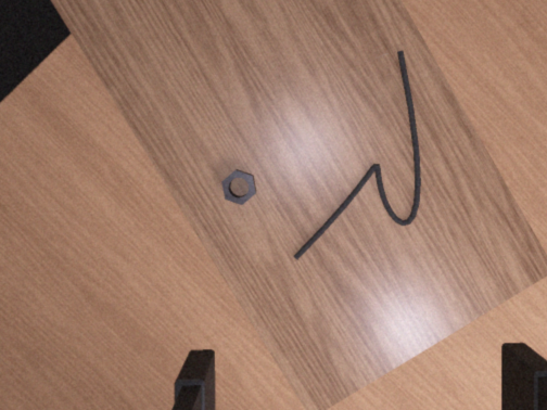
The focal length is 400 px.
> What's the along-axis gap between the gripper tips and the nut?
To be level with the nut, the gripper must still advance 276mm.
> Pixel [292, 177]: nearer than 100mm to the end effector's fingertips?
no
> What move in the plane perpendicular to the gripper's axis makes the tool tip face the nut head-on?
The sideways and vertical offset from the gripper's axis to the nut is 78mm left and 35mm up.
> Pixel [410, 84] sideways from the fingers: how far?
The lateral offset of pixel [410, 84] from the gripper fingertips is 110mm right.
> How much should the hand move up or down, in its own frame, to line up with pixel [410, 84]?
Looking through the wrist camera, the vertical separation between the gripper's forward line and pixel [410, 84] is 155mm up.
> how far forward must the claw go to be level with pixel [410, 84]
The remaining forward travel before the fingers are even with pixel [410, 84] is 290mm.
